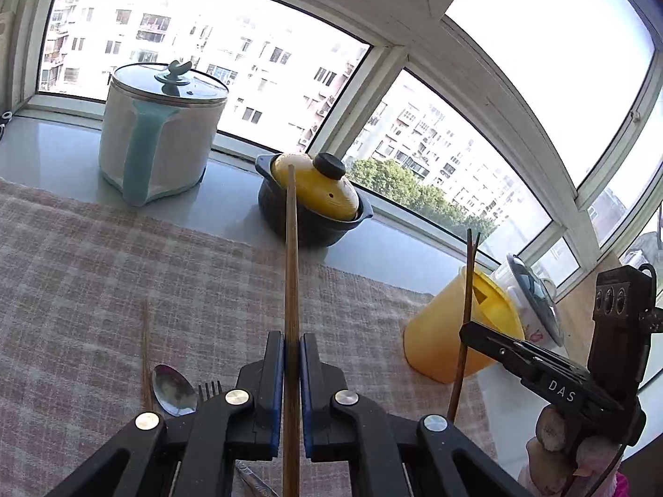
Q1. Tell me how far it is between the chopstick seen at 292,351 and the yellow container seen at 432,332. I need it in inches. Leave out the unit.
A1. 11.9

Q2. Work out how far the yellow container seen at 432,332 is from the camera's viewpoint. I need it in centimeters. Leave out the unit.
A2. 34.3

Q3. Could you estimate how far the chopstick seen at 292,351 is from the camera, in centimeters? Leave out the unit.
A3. 11.2

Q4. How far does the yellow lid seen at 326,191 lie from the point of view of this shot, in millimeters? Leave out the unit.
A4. 378

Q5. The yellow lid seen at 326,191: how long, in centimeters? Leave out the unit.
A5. 14.0

